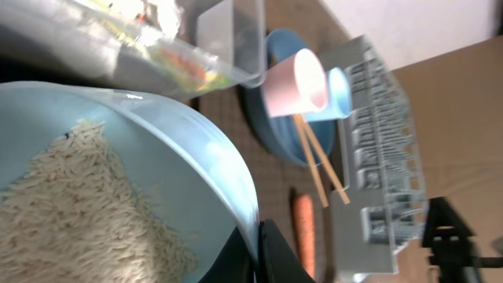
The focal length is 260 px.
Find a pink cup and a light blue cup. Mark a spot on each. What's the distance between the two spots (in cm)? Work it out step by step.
Pink cup: at (294, 86), depth: about 28.8 cm
Light blue cup: at (338, 109), depth: about 36.2 cm
Gap in the image plane: about 7.6 cm
Depth gap = 36.2 - 28.8 = 7.4 cm
Distance = sqrt(gap in the image plane^2 + depth gap^2) = sqrt(7.6^2 + 7.4^2) = 10.6 cm
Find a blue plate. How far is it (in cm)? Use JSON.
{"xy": [271, 137], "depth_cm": 31.5}
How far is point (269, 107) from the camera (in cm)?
32.6
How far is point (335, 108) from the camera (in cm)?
35.9
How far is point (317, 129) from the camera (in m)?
0.432
